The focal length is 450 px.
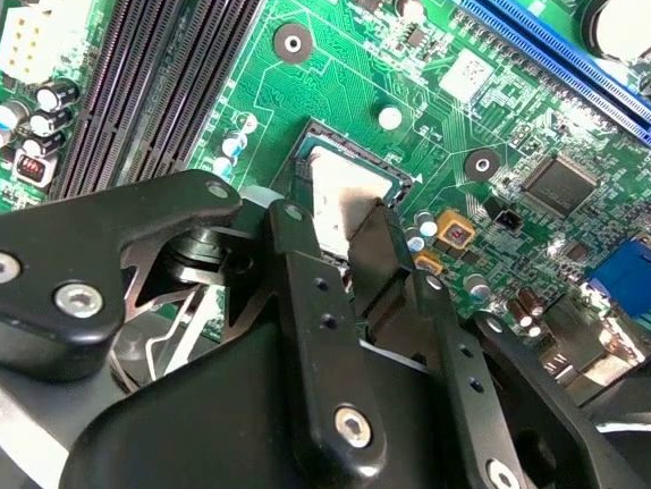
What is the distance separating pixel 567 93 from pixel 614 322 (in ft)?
0.317

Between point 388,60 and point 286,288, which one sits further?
point 388,60

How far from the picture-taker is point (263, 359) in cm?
7.6

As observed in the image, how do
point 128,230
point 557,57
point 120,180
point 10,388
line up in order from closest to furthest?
point 10,388 → point 128,230 → point 557,57 → point 120,180

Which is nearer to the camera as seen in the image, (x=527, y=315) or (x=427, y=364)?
(x=427, y=364)

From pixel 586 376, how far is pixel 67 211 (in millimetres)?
172

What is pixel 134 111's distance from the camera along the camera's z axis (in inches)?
5.53

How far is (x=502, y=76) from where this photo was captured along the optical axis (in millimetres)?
140

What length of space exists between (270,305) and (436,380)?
0.036m

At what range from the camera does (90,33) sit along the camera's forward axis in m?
0.134

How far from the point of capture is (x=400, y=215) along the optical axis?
166mm

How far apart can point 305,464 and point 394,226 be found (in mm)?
93

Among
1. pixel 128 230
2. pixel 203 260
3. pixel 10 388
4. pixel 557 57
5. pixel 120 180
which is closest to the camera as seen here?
pixel 10 388

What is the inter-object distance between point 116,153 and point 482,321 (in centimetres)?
12.6

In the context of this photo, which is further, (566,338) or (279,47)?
(566,338)

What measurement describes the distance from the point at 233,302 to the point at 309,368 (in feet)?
0.153

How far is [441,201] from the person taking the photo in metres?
0.163

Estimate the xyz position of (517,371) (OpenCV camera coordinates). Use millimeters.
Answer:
(45, 30, 106)

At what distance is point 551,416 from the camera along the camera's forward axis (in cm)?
9.7

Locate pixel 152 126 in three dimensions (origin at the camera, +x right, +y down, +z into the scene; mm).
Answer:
(-56, -38, 144)

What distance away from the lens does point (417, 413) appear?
82 mm

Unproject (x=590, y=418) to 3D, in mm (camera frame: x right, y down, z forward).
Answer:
(85, 56, 144)

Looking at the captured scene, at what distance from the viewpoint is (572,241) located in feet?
0.561
